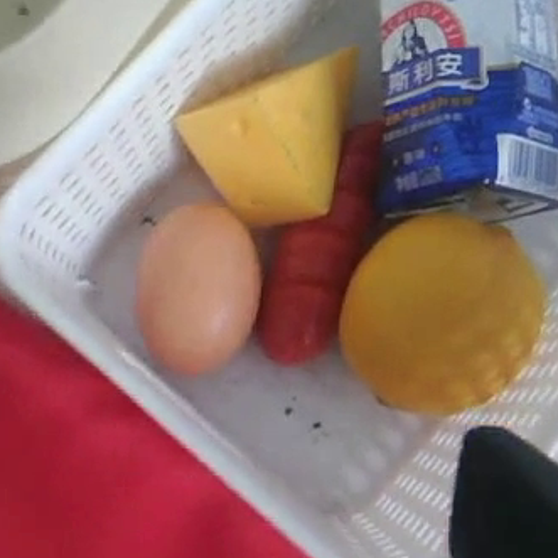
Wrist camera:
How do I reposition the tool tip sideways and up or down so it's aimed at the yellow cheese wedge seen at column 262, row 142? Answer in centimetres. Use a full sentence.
Lining up the fingers on the yellow cheese wedge seen at column 262, row 142 means moving them 2.1 cm to the right and 1.6 cm up.
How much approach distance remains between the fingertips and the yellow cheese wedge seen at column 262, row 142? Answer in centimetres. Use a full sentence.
The forward offset of the yellow cheese wedge seen at column 262, row 142 from the gripper's fingertips along the gripper's axis is 15.2 cm.
